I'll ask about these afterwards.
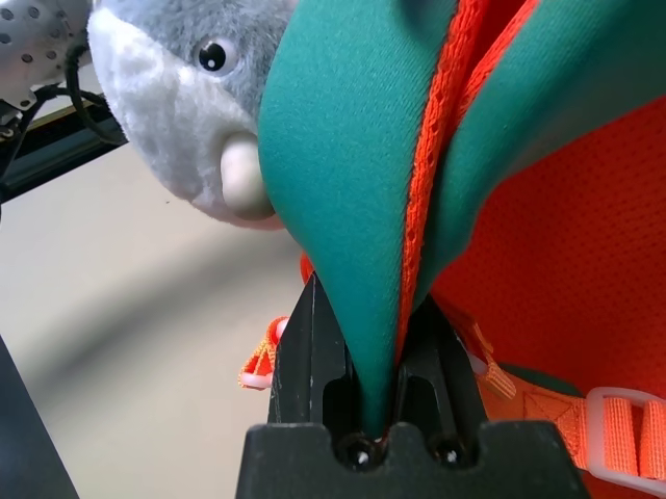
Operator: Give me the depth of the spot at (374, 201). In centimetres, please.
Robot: 7.0 centimeters
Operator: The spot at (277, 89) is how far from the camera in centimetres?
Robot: 7.3 centimeters
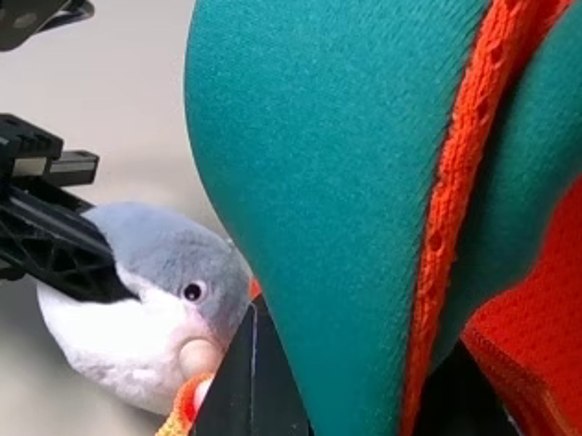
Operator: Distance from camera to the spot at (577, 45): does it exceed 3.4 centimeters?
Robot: yes
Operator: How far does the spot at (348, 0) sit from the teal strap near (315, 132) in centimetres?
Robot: 1.4 centimeters
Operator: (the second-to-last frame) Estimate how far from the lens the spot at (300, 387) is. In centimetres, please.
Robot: 7.5 centimeters
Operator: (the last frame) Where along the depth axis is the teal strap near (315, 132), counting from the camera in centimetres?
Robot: 8.0 centimeters
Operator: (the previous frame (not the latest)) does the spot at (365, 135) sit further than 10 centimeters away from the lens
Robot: no
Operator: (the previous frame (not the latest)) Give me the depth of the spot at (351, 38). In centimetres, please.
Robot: 6.6 centimeters
